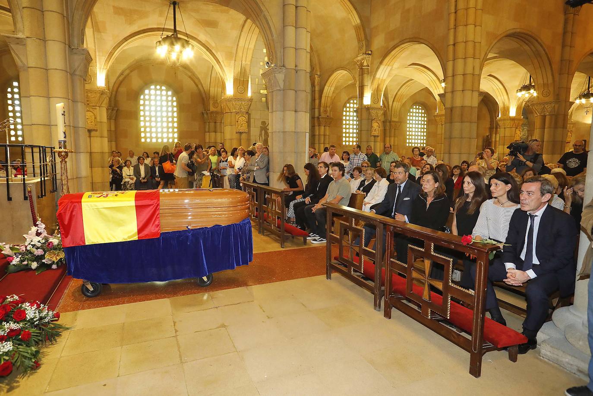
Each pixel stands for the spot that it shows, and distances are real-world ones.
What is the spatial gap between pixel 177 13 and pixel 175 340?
13.6 meters

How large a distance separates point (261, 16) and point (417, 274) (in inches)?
292

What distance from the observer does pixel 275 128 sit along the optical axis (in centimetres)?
865

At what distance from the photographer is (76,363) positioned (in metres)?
2.72

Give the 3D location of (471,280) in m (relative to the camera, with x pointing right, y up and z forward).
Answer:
(1.62, -0.76, 3.31)

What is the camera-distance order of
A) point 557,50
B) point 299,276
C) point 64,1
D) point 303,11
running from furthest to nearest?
point 557,50 > point 303,11 > point 64,1 > point 299,276

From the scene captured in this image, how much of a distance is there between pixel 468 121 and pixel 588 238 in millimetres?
9221

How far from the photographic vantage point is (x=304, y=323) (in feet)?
11.0

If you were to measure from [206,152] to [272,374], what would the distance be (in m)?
8.37

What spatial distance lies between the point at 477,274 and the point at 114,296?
3.61m

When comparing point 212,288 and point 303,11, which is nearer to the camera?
point 212,288

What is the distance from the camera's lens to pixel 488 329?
2.79 m

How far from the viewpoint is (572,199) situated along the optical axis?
4.18 m

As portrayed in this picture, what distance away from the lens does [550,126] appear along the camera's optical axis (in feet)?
43.8

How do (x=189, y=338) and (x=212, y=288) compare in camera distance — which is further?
(x=212, y=288)

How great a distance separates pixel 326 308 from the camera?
12.1ft

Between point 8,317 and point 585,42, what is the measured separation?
17907 millimetres

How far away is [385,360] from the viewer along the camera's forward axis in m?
2.78

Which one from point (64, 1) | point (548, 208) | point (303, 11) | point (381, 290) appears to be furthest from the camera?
point (303, 11)

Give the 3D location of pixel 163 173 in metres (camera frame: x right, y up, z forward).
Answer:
(-4.29, 0.80, 11.55)

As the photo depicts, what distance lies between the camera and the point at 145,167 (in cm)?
1271

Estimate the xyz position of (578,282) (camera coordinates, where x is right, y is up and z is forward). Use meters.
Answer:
(2.16, -0.64, 2.74)

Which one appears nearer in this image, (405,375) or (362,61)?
(405,375)
